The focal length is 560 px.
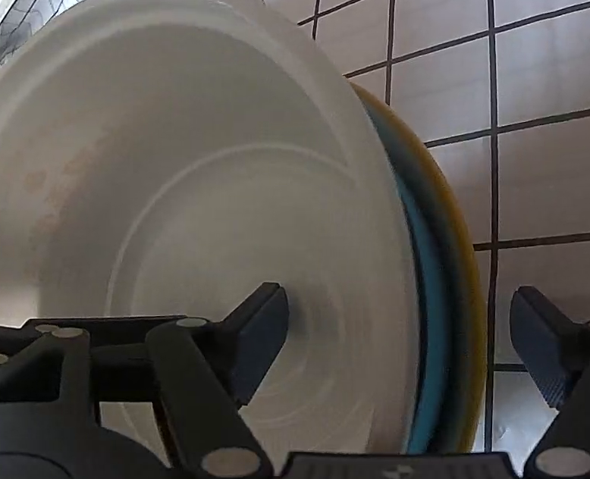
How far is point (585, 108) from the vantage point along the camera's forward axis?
0.156m

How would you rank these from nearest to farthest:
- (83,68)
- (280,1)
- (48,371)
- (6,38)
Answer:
(48,371), (83,68), (280,1), (6,38)

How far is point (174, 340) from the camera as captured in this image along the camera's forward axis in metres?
0.094

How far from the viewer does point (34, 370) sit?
8.2 cm

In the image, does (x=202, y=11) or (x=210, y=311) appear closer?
(x=202, y=11)

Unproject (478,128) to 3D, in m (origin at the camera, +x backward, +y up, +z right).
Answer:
(-0.184, 0.038, 0.063)

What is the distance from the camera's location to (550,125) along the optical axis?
0.539ft

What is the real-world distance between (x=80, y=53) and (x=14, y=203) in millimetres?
45

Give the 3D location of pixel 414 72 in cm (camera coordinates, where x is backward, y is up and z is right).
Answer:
(-21.0, 6.5, 4.6)

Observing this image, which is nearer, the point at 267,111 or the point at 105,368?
the point at 105,368

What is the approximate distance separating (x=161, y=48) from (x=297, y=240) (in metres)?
0.058

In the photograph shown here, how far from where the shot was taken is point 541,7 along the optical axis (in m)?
0.171

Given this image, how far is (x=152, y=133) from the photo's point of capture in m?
0.147

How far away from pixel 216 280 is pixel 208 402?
8.6cm

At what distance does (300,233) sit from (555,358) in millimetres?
72

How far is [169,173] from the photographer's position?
156mm

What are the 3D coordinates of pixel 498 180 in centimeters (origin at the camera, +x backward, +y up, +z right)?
(-17.6, 1.9, 6.6)

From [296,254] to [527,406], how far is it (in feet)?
0.276

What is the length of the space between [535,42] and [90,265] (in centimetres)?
16.0

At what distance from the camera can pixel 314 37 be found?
0.852 ft

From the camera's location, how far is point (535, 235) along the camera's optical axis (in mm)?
163

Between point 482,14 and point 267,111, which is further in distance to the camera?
point 482,14

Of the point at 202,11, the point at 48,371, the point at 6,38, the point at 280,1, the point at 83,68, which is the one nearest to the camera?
the point at 48,371
